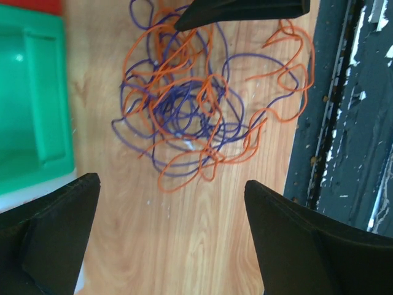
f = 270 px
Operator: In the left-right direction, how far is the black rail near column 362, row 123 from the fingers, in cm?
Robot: 18.6 centimeters right
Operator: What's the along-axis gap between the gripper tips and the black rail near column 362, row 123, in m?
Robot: 0.107 meters
